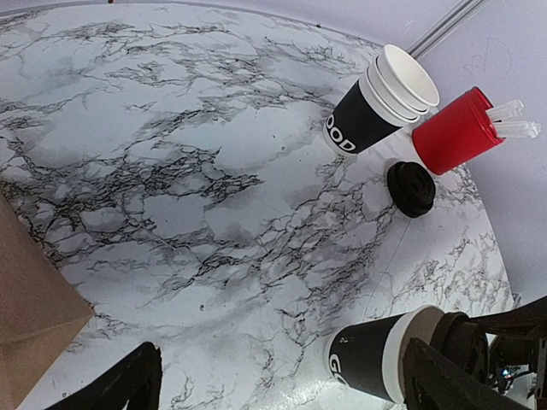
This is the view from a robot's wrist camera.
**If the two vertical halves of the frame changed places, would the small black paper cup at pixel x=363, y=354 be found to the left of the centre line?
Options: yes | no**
yes

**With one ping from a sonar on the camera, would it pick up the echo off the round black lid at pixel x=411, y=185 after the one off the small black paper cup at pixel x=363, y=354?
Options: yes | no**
yes

